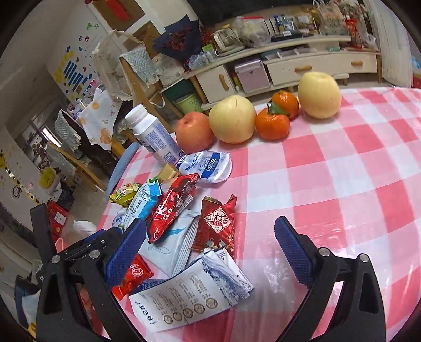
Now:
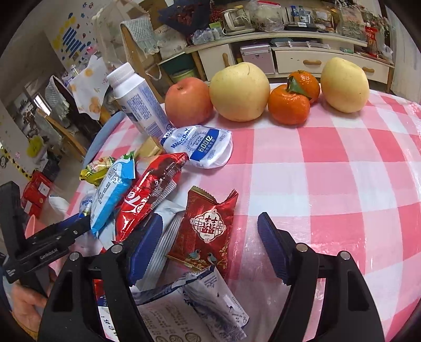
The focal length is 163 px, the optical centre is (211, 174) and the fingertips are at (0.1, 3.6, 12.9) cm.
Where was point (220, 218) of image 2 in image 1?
[225, 214]
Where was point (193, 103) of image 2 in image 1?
[198, 133]
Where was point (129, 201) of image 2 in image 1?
[159, 212]
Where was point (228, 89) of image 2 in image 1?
[222, 120]
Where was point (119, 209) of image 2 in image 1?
[152, 218]
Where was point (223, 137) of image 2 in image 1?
[223, 158]
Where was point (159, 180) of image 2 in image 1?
[180, 194]
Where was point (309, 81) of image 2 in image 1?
[287, 99]
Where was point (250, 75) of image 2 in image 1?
[237, 106]
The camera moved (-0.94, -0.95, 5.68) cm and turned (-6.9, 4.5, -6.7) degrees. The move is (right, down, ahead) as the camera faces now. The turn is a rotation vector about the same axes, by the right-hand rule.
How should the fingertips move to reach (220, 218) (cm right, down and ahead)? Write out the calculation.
Same point in image 1: (225, 214)
Lens distortion: small
With the camera's turn undone = (225, 214) rotated by (6.9, -4.5, 6.7) degrees = (209, 194)
Shift in y = 194 - 218 = -24 px
Pixels from centre = 194 - 174 = 20 px
Depth = (focal length × move down - pixels from centre × move ahead) / shift = (163 × (-0.95) - 20 × 5.68) / (-24) = (-154.85 - 113.6) / (-24) = -268.45 / (-24) = 11.2 cm
Right of the camera = (x - centre x) × depth / focal length = (220 - 211) × 11.2 / 163 = 0.6 cm
Down from the camera = (y - centre y) × depth / focal length = (218 - 174) × 11.2 / 163 = 3.0 cm
Offset = (right, down, depth) - fingertips = (0.6, 3.0, 11.2) - (0.1, 3.6, 12.9) = (0.5, -0.6, -1.7) cm
Between the fingers? yes
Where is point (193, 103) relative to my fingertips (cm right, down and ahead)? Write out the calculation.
Same point in image 1: (198, 133)
Lens distortion: small
With the camera's turn undone = (198, 133) rotated by (6.9, -4.5, 6.7) degrees = (191, 109)
Shift in y = 109 - 103 = 6 px, too small to triangulate
Depth ≈ 20.4 cm
Right of the camera ≈ -2.4 cm
Down from the camera ≈ -9.5 cm
Offset = (right, down, depth) - fingertips = (-2.4, -9.5, 20.4) - (0.1, 3.6, 12.9) = (-2.5, -13.1, 7.5) cm
Between the fingers? no
